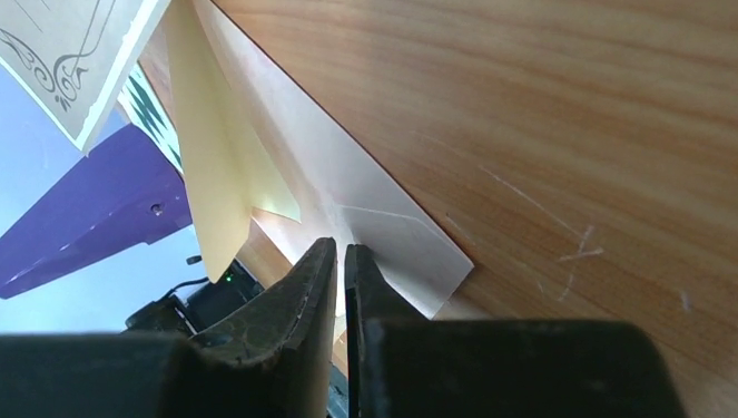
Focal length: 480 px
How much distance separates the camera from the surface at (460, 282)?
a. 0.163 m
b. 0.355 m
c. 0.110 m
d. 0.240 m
c.
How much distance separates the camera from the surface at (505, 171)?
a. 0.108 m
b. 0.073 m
b.
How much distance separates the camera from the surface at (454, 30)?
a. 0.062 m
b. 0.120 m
a.
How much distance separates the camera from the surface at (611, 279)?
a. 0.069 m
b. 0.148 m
a.
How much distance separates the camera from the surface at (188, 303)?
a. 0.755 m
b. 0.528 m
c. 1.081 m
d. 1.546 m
b.
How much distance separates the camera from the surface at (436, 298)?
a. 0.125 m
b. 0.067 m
a.
